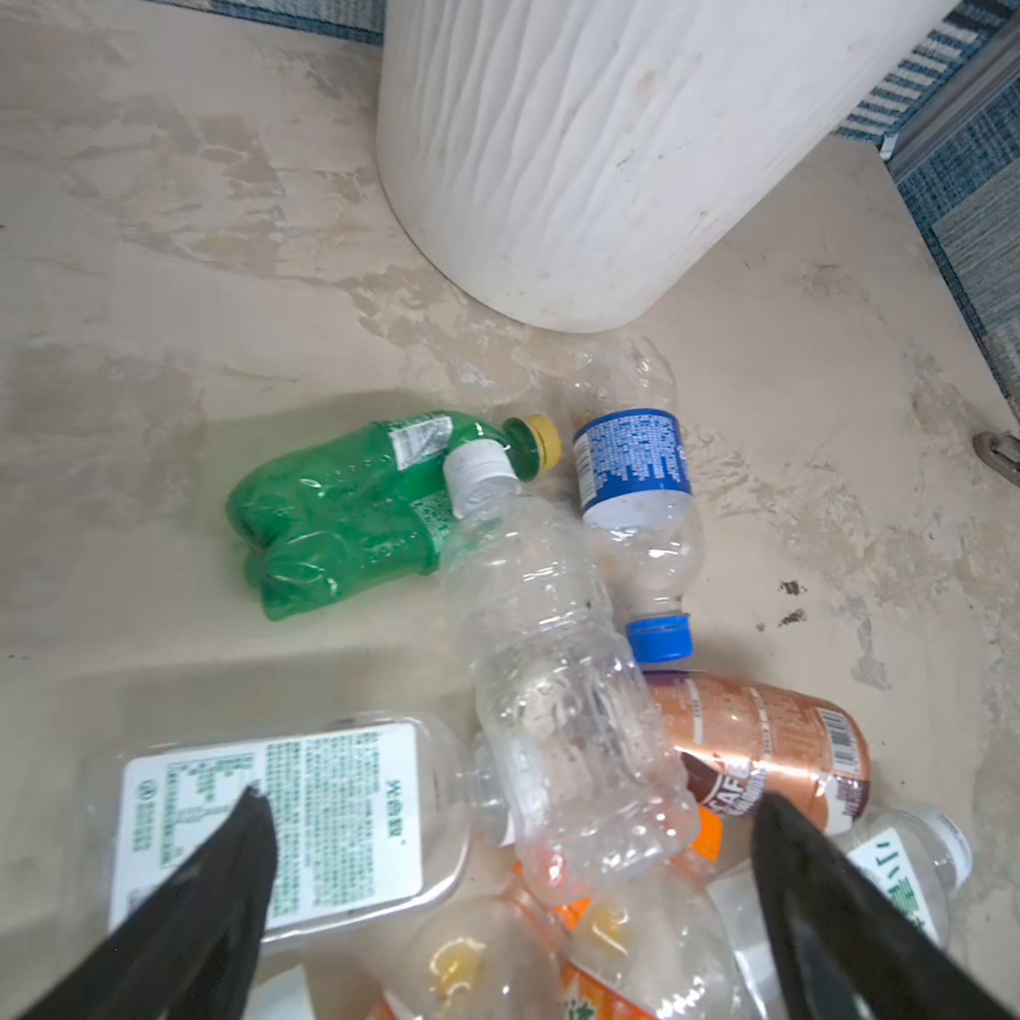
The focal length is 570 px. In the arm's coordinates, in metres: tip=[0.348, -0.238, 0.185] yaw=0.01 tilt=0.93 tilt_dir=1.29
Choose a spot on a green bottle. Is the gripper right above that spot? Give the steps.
Green bottle: pixel (344, 518)
Where the gripper would land: (377, 790)
Gap right in the image ≈ -0.021 m
Gap up in the image ≈ 0.092 m
Image right, in the arm's axes = (cos(yaw), sin(yaw)) = (cos(0.01), sin(0.01)) = (1.000, 0.010)
Image up, in the arm's axes = (-sin(yaw), cos(yaw)) = (-0.010, 1.000)
Move = gap right × image right + gap up × image up = -0.021 × (1.000, 0.010) + 0.092 × (-0.010, 1.000) = (-0.022, 0.092) m
New position = tip + move = (0.348, -0.238) + (-0.022, 0.092) = (0.326, -0.146) m
Length of the move = √((-0.022)² + 0.092²) = 0.095 m
Lined up (within 0.02 m)? 0.095 ≥ 0.02, so no
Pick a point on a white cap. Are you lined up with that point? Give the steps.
White cap: pixel (480, 461)
Where the gripper would land: (377, 790)
Gap right in the image ≈ 0.032 m
Gap up in the image ≈ 0.122 m
Image right, in the arm's axes = (cos(yaw), sin(yaw)) = (cos(0.01), sin(0.01)) = (1.000, 0.010)
Image up, in the arm's axes = (-sin(yaw), cos(yaw)) = (-0.010, 1.000)
Move = gap right × image right + gap up × image up = 0.032 × (1.000, 0.010) + 0.122 × (-0.010, 1.000) = (0.031, 0.122) m
New position = tip + move = (0.348, -0.238) + (0.031, 0.122) = (0.379, -0.116) m
Length of the move = √(0.031² + 0.122²) = 0.126 m
Lined up (within 0.02 m)? 0.126 ≥ 0.02, so no
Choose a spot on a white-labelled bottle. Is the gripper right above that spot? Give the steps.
White-labelled bottle: pixel (639, 512)
Where the gripper would land: (377, 790)
Gap right in the image ≈ 0.119 m
Gap up in the image ≈ 0.115 m
Image right, in the arm's axes = (cos(yaw), sin(yaw)) = (cos(0.01), sin(0.01)) = (1.000, 0.010)
Image up, in the arm's axes = (-sin(yaw), cos(yaw)) = (-0.010, 1.000)
Move = gap right × image right + gap up × image up = 0.119 × (1.000, 0.010) + 0.115 × (-0.010, 1.000) = (0.118, 0.116) m
New position = tip + move = (0.348, -0.238) + (0.118, 0.116) = (0.466, -0.122) m
Length of the move = √(0.118² + 0.116²) = 0.165 m
Lined up (within 0.02 m)? 0.165 ≥ 0.02, so no
